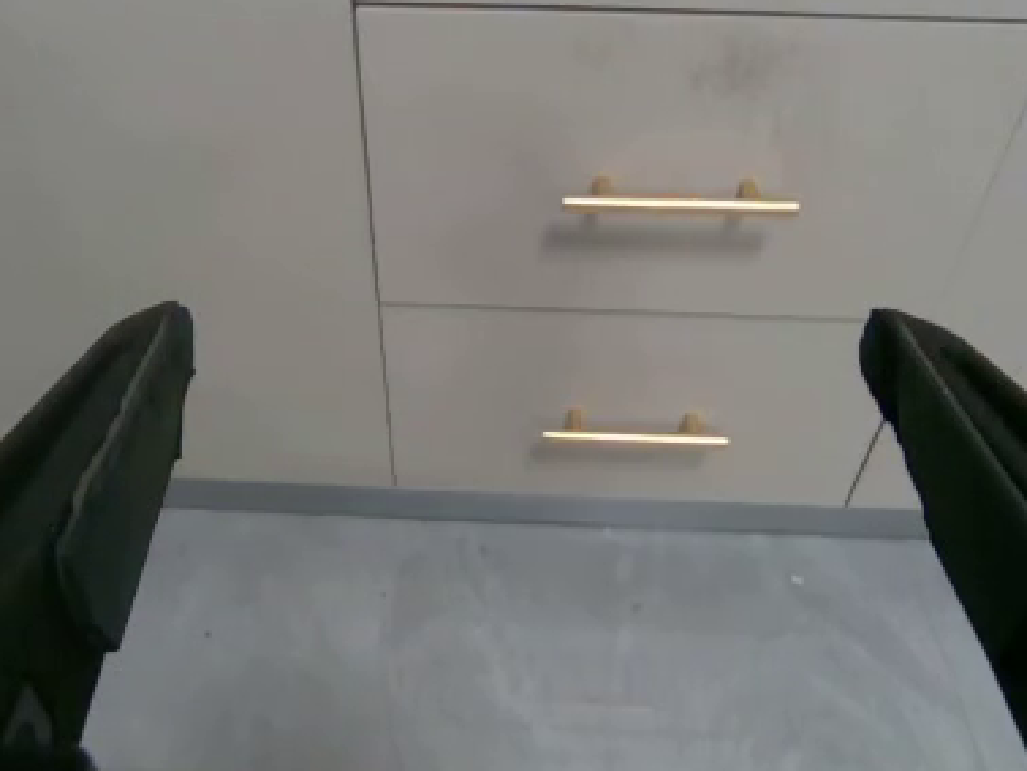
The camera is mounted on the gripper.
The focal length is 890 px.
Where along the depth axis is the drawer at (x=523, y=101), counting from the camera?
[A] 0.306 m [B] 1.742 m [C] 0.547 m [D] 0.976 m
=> C
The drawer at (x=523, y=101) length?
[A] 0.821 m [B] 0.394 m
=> B
